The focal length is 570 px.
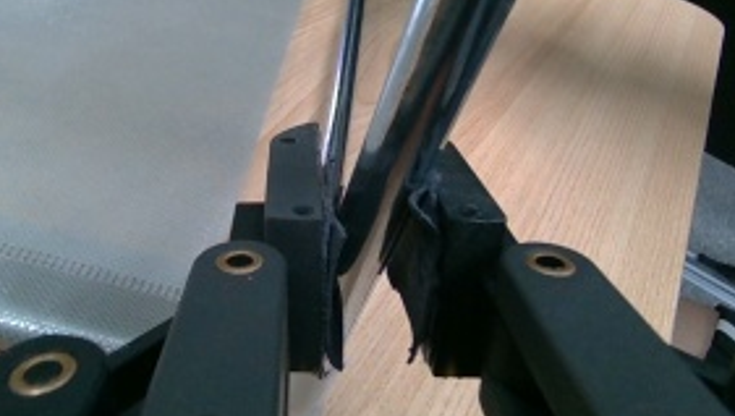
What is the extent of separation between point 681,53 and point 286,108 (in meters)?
0.260

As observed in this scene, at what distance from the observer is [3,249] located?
135mm

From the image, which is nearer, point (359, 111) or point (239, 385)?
point (239, 385)

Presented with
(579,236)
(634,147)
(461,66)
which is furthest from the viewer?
(634,147)

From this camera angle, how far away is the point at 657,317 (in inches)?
7.52

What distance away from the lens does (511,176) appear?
218 millimetres

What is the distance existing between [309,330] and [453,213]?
0.026 metres

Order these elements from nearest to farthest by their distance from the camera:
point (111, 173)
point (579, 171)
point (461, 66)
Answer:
point (461, 66) → point (111, 173) → point (579, 171)

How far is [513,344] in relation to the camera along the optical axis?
0.075 metres

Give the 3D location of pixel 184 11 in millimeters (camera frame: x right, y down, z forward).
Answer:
(-79, -84, 232)

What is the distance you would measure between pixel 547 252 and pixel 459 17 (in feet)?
0.108

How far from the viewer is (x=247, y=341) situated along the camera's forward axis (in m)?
0.060

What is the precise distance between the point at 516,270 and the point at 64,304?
108 millimetres

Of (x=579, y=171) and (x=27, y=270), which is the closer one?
(x=27, y=270)

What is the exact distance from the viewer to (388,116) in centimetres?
8.2

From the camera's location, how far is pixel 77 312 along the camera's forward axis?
12.8 centimetres

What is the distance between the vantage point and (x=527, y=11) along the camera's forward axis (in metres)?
0.331

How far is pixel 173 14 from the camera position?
0.749 feet

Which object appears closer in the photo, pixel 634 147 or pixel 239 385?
pixel 239 385

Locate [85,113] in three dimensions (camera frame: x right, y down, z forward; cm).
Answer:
(-9.2, -3.1, 17.5)

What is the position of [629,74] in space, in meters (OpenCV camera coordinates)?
(0.135, -0.070, 0.309)

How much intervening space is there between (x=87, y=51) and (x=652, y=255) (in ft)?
0.704

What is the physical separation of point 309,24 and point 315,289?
0.199 meters
